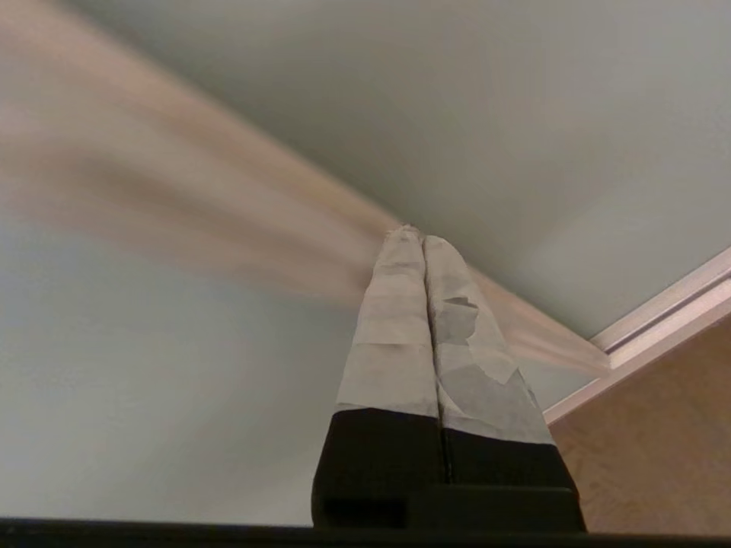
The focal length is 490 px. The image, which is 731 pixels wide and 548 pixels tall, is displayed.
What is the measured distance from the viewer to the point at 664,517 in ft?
2.02

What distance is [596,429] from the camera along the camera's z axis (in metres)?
0.68

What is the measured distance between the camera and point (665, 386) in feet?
2.13

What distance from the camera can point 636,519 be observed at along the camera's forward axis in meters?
0.63

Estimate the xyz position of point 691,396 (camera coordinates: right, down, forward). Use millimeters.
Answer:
(432, 163, 631)

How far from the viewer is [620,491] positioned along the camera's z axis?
2.112ft

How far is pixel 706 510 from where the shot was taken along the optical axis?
59.7cm

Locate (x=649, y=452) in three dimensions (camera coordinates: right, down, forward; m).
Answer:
(0.380, 0.239, 0.638)

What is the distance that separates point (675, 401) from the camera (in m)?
0.64

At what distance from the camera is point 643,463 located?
2.097 feet
